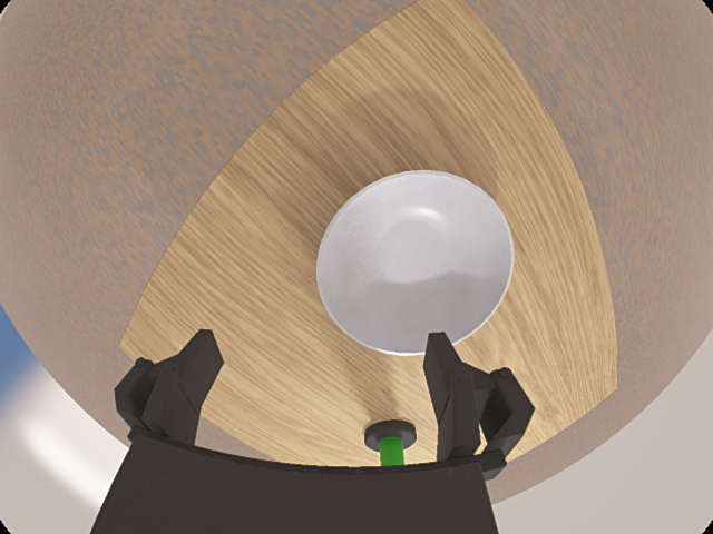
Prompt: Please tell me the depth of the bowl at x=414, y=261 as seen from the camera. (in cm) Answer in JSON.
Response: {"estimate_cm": 27.3}

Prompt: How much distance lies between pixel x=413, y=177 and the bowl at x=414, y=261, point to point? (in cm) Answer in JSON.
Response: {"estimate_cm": 9.8}

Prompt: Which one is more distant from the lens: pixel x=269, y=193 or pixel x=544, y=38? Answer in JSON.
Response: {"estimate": "pixel x=544, y=38"}

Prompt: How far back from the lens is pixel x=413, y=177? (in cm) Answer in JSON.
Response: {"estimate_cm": 20.2}

